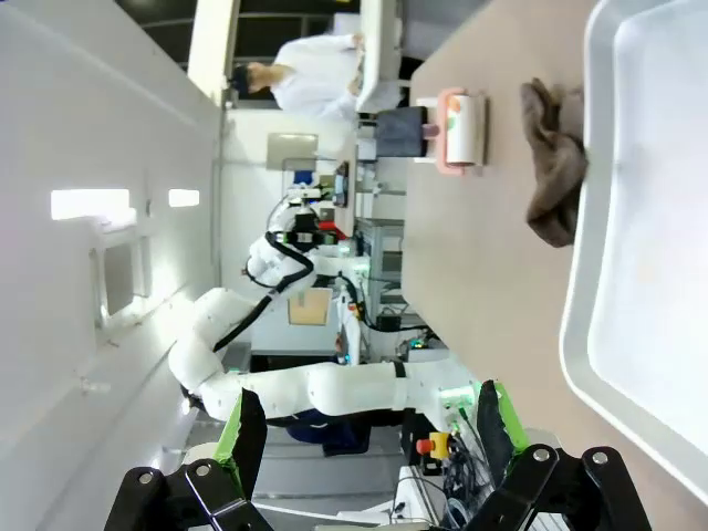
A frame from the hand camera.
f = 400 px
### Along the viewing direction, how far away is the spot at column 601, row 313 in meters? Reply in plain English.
In this image, the depth of the spot at column 601, row 313 is roughly 0.32 meters.

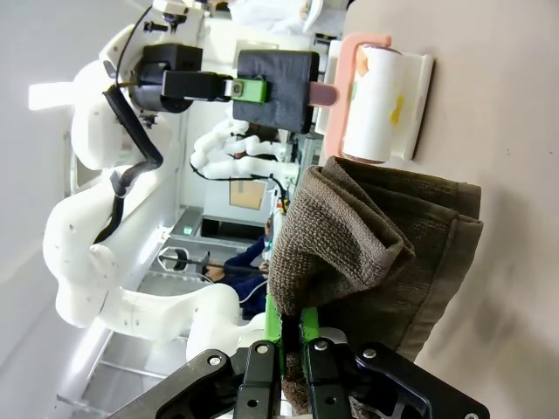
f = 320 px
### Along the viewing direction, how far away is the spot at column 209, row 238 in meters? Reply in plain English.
In this image, the depth of the spot at column 209, row 238 is roughly 5.36 meters.

